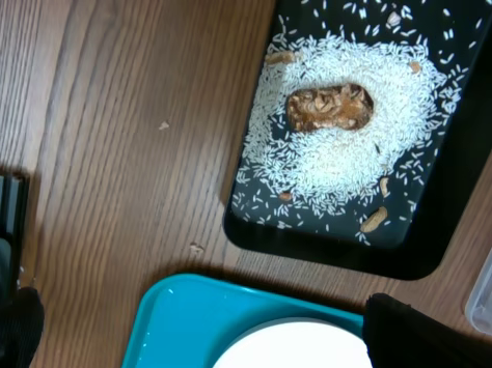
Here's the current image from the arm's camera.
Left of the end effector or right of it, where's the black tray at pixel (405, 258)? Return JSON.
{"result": "right"}

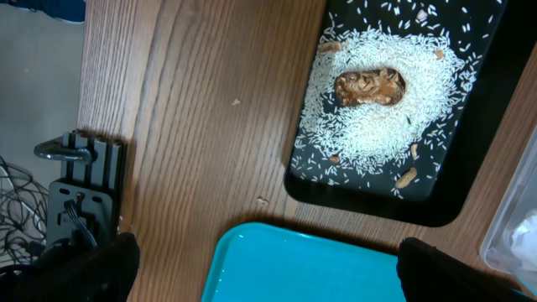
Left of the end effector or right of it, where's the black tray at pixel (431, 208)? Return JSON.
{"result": "right"}

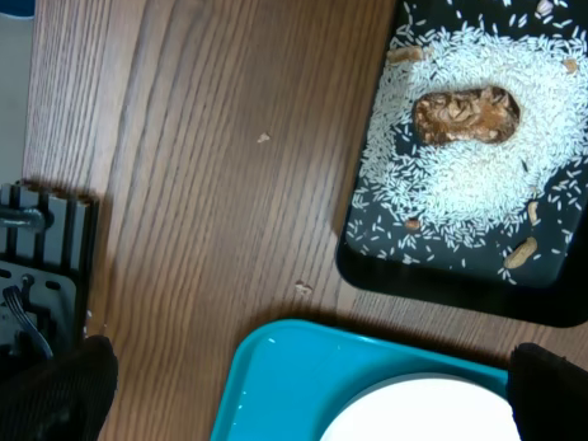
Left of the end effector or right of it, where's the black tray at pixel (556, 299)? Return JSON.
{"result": "right"}

